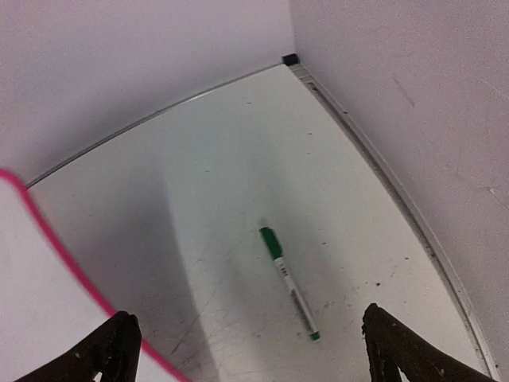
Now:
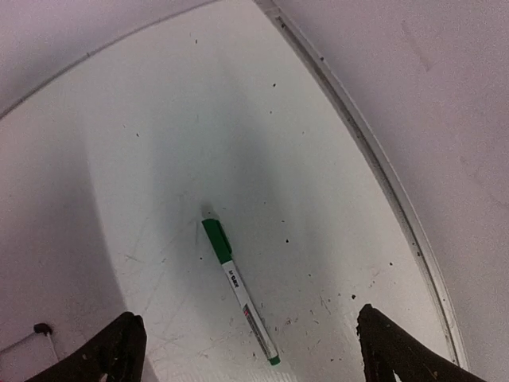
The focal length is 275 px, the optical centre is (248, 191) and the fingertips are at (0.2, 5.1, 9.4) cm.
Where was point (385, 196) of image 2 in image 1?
[399, 210]
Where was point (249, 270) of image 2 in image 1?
[295, 265]
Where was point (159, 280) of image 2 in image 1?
[223, 276]
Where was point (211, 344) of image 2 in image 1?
[263, 326]
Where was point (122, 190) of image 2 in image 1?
[193, 210]
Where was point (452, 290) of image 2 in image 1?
[465, 282]
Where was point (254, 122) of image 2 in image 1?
[296, 160]
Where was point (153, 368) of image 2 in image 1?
[211, 349]
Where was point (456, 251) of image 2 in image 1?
[465, 250]
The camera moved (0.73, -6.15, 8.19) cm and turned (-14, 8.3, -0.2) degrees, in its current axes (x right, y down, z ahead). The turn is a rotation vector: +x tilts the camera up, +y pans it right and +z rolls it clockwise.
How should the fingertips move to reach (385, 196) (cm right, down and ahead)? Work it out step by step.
In image 1: (399, 210)
Lens distortion: significant, but it mostly cancels in the depth
With the camera's turn undone = (399, 210) rotated by (14, -8.3, 0.2) degrees = (352, 144)
Disparity in y = 144 - 196 = -52 px
Pixels from centre = 144 - 191 = -47 px
Depth = (focal length * move down - pixels from centre * move ahead) / disparity = (275 * (-6.15) - (-47) * 8.19) / (-52) = (-1691.25 - (-384.93)) / (-52) = -1306.32 / (-52) = 25.1 cm
Right of the camera ≈ 13.7 cm
Down from the camera ≈ 0.4 cm
Offset = (right, down, depth) - fingertips = (13.7, 0.4, 25.1) - (0.2, 5.1, 9.4) = (13.5, -4.7, 15.7) cm
Between the fingers? no
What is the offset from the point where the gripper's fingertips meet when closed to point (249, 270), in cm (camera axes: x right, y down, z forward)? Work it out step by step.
In image 1: (295, 265)
Lens distortion: small
With the camera's turn undone = (295, 265) rotated by (14, -8.3, 0.2) degrees = (253, 196)
Disparity in y = 196 - 270 = -74 px
Pixels from centre = 196 - 191 = 5 px
Depth = (focal length * move down - pixels from centre * move ahead) / disparity = (275 * (-6.15) - 5 * 8.19) / (-74) = (-1691.25 - 40.95) / (-74) = -1732.2 / (-74) = 23.4 cm
Right of the camera ≈ 0.1 cm
Down from the camera ≈ 6.9 cm
Offset = (right, down, depth) - fingertips = (0.1, 6.9, 23.4) - (0.2, 5.1, 9.4) = (-0.1, 1.8, 14.0) cm
Between the fingers? no
